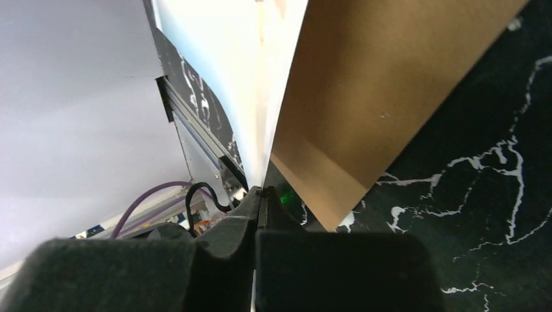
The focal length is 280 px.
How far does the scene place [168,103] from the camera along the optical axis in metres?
0.502

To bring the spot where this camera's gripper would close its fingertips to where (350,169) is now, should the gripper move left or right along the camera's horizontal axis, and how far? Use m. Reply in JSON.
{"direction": "right", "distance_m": 0.048}

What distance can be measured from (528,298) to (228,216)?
0.115 m

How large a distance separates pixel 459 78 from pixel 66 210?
2.029 feet

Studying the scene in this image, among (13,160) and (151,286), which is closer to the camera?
(151,286)

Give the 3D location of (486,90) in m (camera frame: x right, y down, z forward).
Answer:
(0.065, -0.021, 0.086)

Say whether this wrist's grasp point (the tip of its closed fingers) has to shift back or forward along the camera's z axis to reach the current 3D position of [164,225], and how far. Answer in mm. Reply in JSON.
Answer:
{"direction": "forward", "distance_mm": 144}

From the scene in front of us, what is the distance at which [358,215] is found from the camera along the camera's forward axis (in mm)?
170

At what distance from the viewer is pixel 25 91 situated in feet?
1.198

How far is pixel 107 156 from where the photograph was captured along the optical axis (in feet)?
1.616

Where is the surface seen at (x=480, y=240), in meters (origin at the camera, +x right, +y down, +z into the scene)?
(0.080, 0.032, 0.110)

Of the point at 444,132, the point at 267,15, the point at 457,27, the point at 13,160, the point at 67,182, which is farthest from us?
the point at 67,182

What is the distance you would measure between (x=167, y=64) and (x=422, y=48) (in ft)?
1.235

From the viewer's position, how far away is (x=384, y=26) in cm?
10.3

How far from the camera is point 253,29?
16.6 centimetres

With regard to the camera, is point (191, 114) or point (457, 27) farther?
point (191, 114)

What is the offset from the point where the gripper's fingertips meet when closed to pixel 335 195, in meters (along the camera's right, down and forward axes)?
(0.045, 0.005, 0.028)

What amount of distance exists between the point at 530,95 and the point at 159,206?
65.2cm

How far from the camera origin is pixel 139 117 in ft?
1.591

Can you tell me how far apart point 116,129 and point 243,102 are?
0.364 m

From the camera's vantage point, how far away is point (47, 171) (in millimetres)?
445

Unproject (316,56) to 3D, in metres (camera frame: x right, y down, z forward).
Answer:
(0.020, -0.050, 0.138)

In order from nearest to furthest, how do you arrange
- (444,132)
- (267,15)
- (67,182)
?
(444,132)
(267,15)
(67,182)

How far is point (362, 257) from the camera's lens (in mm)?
32

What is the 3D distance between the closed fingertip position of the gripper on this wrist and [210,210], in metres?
0.409

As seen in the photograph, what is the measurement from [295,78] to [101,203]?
21.09 inches
